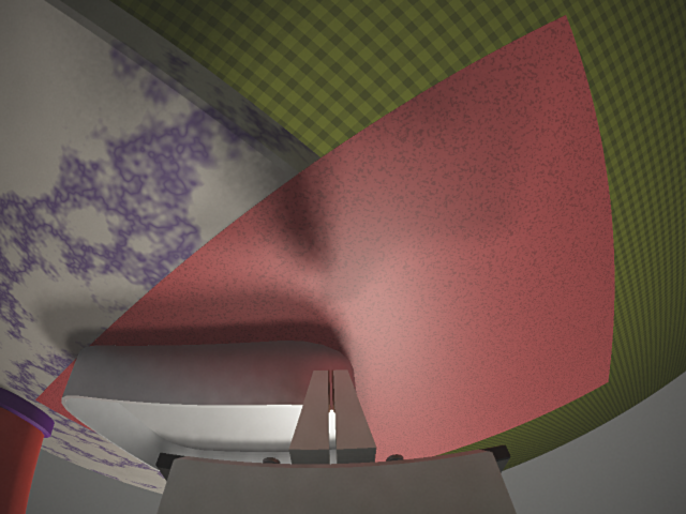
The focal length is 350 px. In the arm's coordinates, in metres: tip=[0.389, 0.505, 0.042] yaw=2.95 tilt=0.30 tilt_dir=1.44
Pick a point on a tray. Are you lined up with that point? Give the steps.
Tray: at (199, 387)
Going straight down, the gripper lands at: (328, 318)
Error right in the picture ≈ -0.062 m
Error up in the picture ≈ -0.020 m
Picture right, in the arm's axes = (cos(yaw), sin(yaw)) = (cos(2.95), sin(2.95)) = (-0.982, 0.190)
Picture up, in the arm's axes = (-sin(yaw), cos(yaw)) = (-0.190, -0.982)
Move = error right · picture right + error up · picture up = -0.062 · (-0.982, 0.190) + (-0.020) · (-0.190, -0.982) = (0.065, 0.008) m
Goal = tip + move = (0.389, 0.505) + (0.065, 0.008) = (0.454, 0.513) m
Distance to move = √(0.065² + 0.008²) = 0.065 m
Lined up (within 0.02 m)? 0.065 ≥ 0.02, so no
